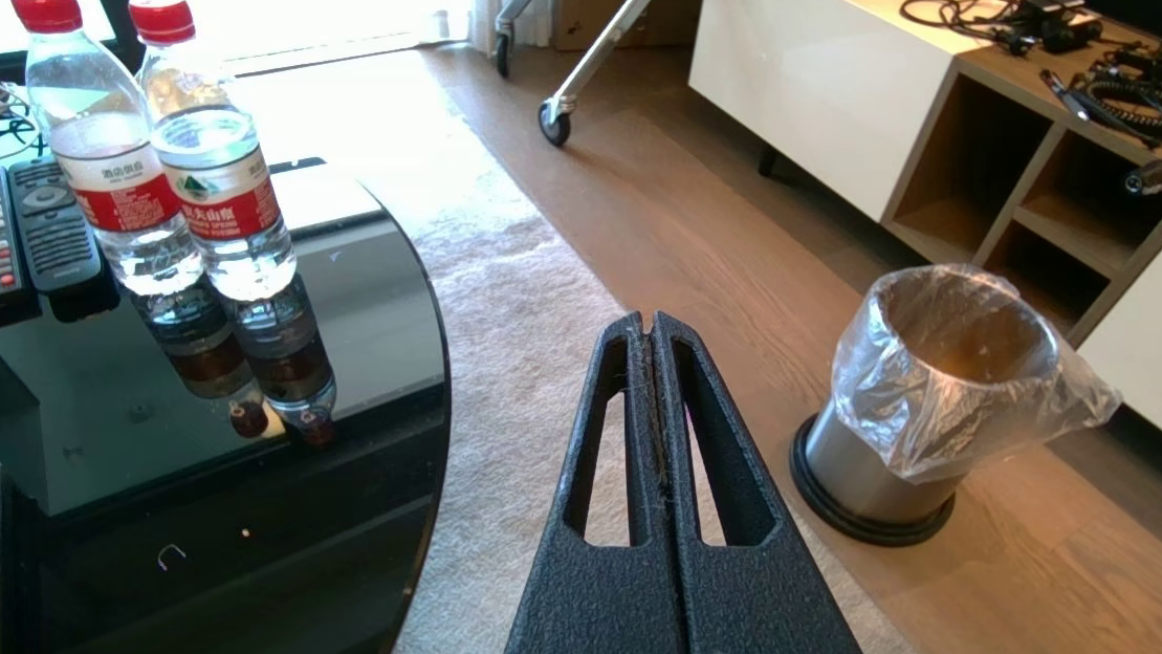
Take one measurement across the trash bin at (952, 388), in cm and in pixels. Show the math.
Actual size ≈ 36.6 cm
Edges: (820, 519), (1033, 309)
Size in pixels = √((1033 - 820)² + (519 - 309)²) = 299 px
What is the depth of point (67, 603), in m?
0.35
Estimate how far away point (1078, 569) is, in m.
0.91
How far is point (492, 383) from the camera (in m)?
1.06
